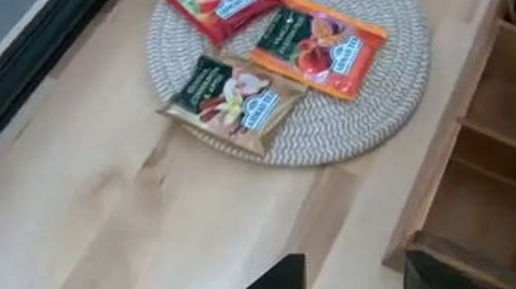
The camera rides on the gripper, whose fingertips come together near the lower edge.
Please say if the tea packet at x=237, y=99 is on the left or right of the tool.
left

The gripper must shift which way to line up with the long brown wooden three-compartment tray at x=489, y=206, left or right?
right

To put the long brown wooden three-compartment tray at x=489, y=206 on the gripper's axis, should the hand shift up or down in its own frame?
down

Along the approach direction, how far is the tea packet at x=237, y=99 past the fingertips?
20.4 cm

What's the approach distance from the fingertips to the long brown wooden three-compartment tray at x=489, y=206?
17.4 cm

